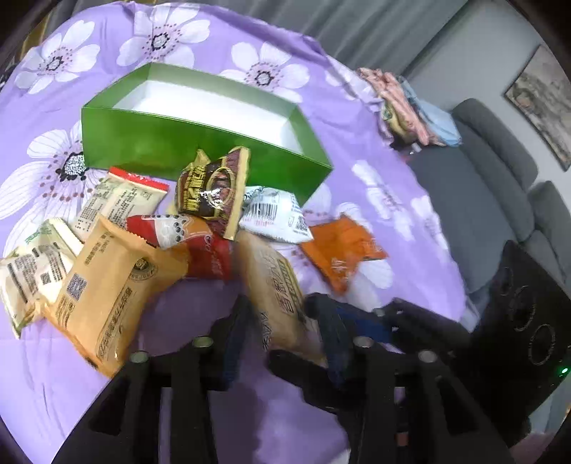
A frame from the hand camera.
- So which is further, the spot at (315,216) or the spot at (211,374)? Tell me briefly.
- The spot at (315,216) lies farther out.
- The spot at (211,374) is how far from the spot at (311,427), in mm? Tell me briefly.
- 124mm
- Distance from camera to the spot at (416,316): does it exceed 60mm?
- Yes.
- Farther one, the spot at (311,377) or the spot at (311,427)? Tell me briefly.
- I'd go with the spot at (311,427).
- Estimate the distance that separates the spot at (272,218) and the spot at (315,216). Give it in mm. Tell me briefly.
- approx 112mm
